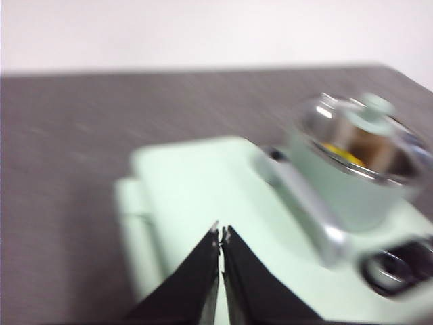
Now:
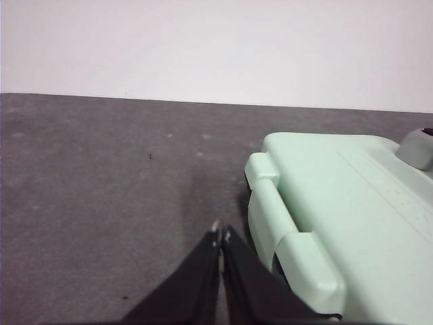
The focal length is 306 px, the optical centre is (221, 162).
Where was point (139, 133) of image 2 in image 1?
[2, 133]
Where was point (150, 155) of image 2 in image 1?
[19, 166]
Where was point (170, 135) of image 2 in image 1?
[39, 131]
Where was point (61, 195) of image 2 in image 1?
out of view
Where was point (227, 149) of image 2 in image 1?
[109, 142]
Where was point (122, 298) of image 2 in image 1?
out of view
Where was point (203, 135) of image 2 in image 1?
[80, 125]
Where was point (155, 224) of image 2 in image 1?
[33, 262]
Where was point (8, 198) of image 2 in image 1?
out of view
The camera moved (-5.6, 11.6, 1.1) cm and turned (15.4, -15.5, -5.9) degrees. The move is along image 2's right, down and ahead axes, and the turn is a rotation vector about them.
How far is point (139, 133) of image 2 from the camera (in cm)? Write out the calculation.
In image 1: (2, 133)
Lens distortion: small
Corrected for the turn = (2, 133) rotated by (-15.4, 15.5, 5.9) degrees = (108, 199)
Parallax in y = 199 - 133 = 66 px
Pixels from centre = 199 - 162 = 37 px
Depth = (focal length × move down - pixels from centre × move ahead) / parallax = (306 × 11.6 - 37 × 1.1) / 66 = (3549.6 - 40.7) / 66 = 3508.9 / 66 = 53.2 cm
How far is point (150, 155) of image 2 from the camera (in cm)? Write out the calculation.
In image 1: (19, 166)
Lens distortion: small
Corrected for the turn = (19, 166) rotated by (-15.4, 15.5, 5.9) degrees = (115, 230)
Parallax in y = 230 - 155 = 75 px
Pixels from centre = 230 - 162 = 68 px
Depth = (focal length × move down - pixels from centre × move ahead) / parallax = (306 × 11.6 - 68 × 1.1) / 75 = (3549.6 - 74.8) / 75 = 3474.8 / 75 = 46.3 cm
